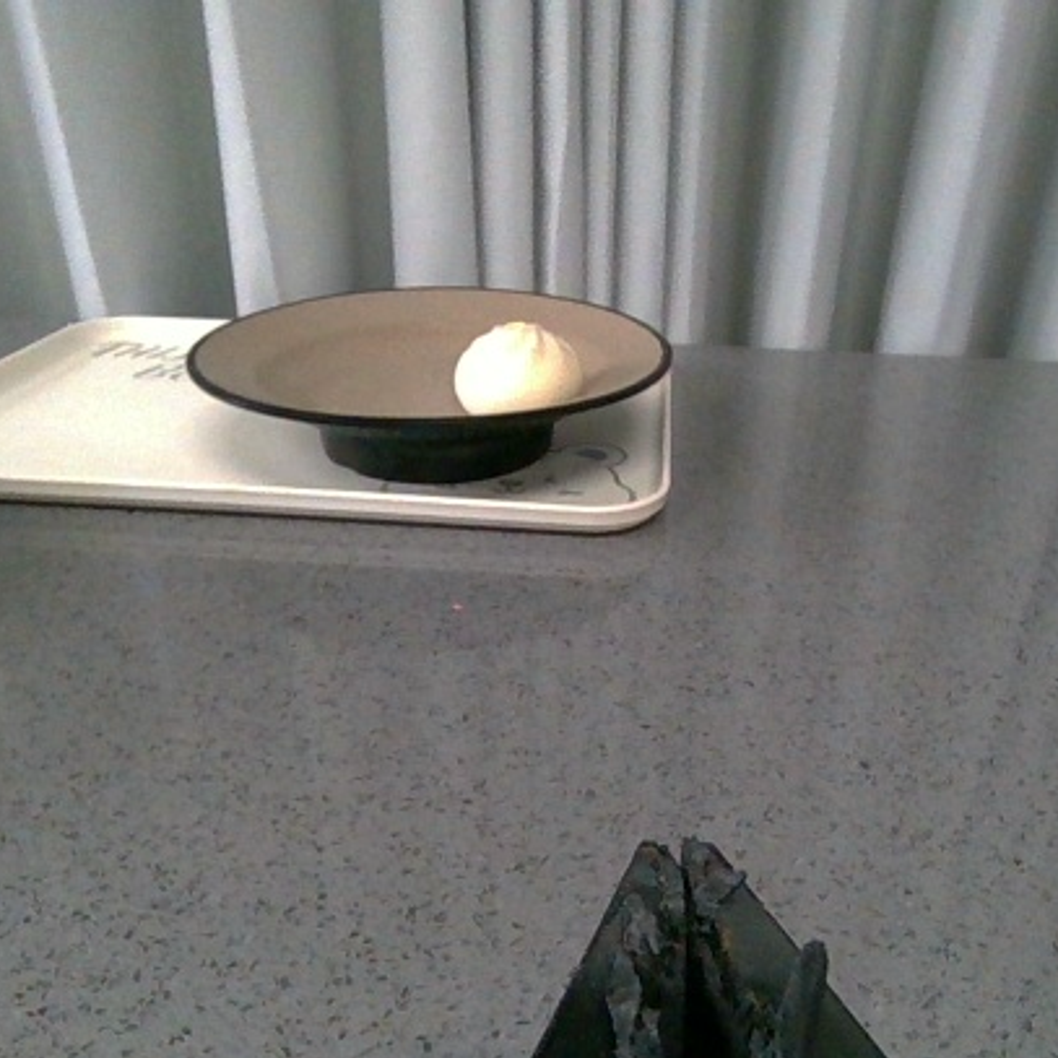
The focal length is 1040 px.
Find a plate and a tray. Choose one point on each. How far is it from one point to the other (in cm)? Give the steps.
Plate: pixel (354, 365), depth ≈ 54.1 cm
Tray: pixel (84, 417), depth ≈ 55.1 cm
Difference in the image plane ≈ 15.0 cm
Depth difference = 55.1 - 54.1 = 1.0 cm
Total distance = √(difference in the image plane² + depth difference²) = √(15.0² + 1.0²) = 15.0 cm
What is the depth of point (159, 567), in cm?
40.4
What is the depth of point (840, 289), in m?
0.699
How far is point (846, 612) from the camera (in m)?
0.382
